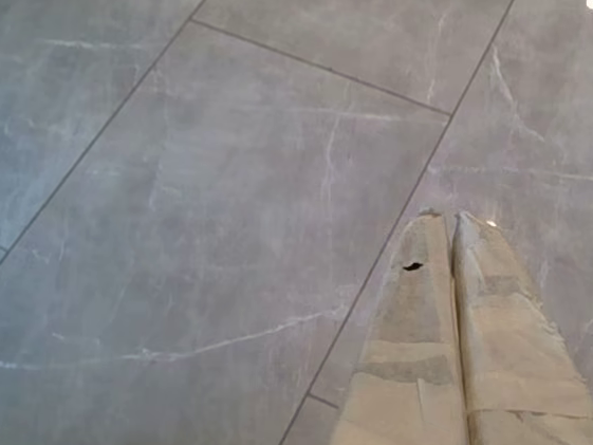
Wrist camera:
Seen from the camera, point x=520, y=204 lies at a depth of 84 centimeters.
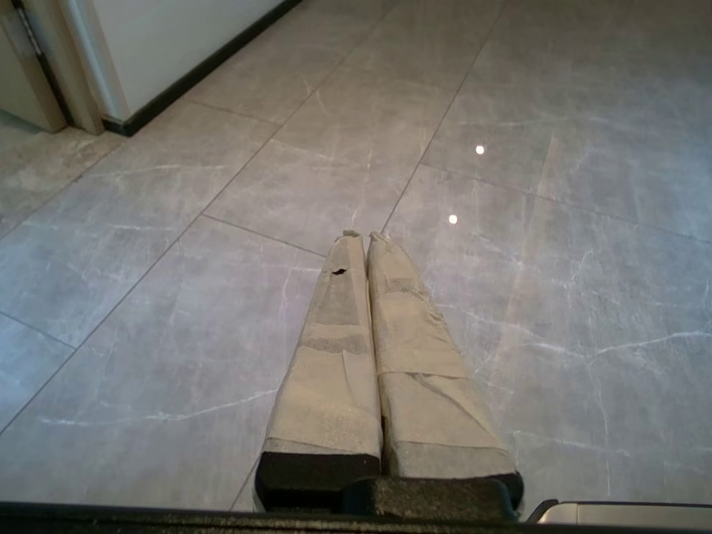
Seen from the camera, point x=67, y=197 lies at a depth of 115 centimeters.
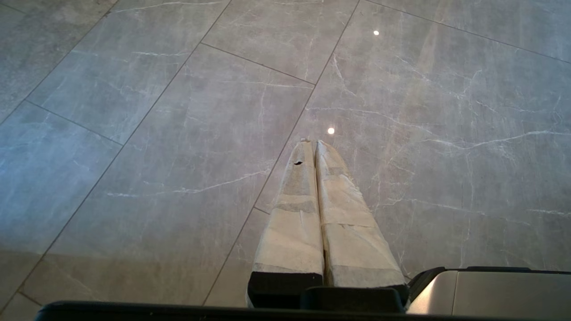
Seen from the camera, point x=548, y=219 lies at a depth of 73 centimeters.
